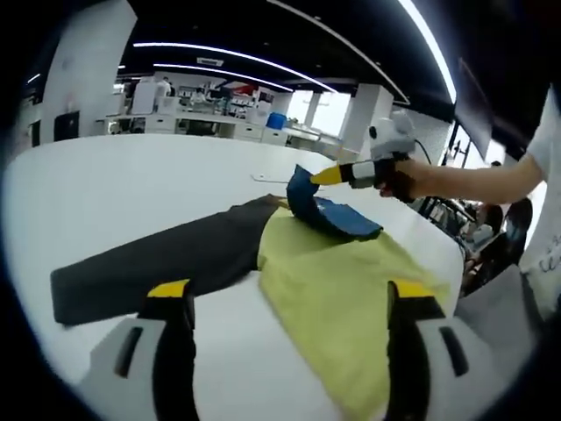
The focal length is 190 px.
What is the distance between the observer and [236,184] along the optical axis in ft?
1.512

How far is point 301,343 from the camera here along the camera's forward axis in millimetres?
154

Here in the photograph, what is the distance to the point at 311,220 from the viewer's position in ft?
1.198

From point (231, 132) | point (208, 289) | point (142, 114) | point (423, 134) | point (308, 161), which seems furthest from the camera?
point (423, 134)

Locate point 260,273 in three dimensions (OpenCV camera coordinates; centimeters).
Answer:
(-3.7, 8.8, 23.1)

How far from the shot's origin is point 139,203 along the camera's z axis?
26.9 centimetres

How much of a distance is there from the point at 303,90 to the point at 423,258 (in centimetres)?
722.5

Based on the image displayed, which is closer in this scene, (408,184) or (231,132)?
(408,184)

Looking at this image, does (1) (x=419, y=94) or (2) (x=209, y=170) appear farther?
(1) (x=419, y=94)

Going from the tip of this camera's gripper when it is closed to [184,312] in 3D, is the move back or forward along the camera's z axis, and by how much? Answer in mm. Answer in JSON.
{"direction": "back", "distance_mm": 53}

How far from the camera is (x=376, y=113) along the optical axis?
373.5 centimetres

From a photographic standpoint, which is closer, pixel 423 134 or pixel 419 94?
pixel 419 94

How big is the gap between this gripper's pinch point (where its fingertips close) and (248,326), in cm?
9.1

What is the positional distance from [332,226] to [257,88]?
7429mm

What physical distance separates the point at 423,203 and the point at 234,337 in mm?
1191

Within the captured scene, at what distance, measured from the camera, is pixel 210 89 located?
5312 mm

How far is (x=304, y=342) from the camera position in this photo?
15.6 centimetres

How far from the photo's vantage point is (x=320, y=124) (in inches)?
235.90

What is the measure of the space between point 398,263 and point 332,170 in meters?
0.247

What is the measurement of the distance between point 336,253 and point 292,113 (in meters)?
7.104

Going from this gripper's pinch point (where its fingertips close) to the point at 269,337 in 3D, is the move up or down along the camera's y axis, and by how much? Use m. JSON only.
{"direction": "down", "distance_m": 0.084}

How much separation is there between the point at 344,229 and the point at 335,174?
16.2 cm

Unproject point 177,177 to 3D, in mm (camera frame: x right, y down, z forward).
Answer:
(-281, -72, 404)

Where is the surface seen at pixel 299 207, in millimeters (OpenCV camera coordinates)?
(19, 2, 327)

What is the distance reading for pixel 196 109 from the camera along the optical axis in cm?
305.9

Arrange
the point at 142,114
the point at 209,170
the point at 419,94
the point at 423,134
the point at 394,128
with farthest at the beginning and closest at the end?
the point at 423,134 > the point at 419,94 > the point at 142,114 > the point at 209,170 > the point at 394,128

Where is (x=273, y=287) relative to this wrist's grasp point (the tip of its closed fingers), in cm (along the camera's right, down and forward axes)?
(-1.7, 4.9, 8.7)
